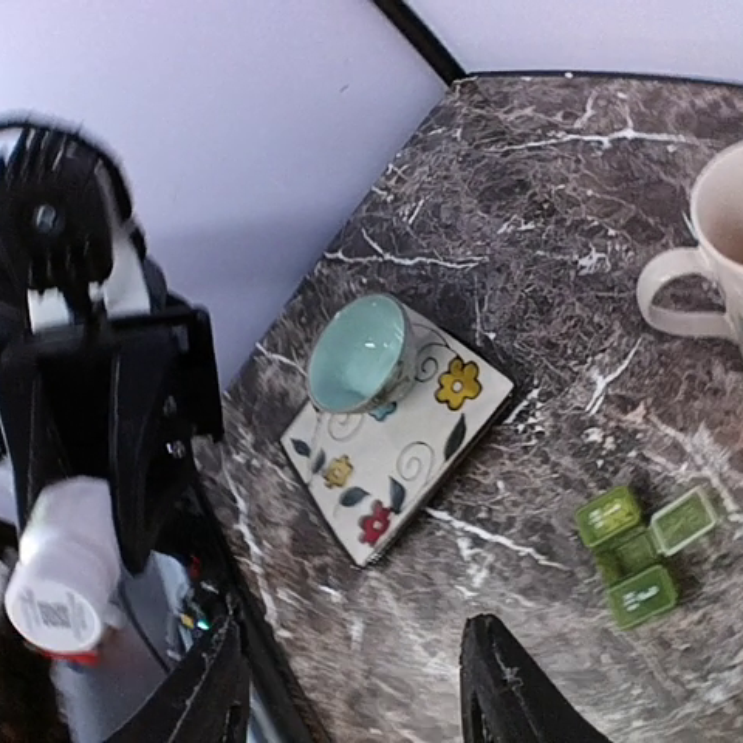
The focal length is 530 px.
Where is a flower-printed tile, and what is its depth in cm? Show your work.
Location: (372, 468)
Edges: (320, 508), (457, 341)
Size in pixels = √((457 - 320)² + (508 - 341)²) = 216 px
Real size ≈ 20.3 cm
Depth = focal length × real size / size in pixels = 530 × 20.3 / 216 = 49.8 cm
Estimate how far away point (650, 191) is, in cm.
40.6
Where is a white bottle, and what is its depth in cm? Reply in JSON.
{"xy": [68, 568], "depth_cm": 11.2}
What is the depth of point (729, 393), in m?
0.296
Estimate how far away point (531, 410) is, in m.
0.406
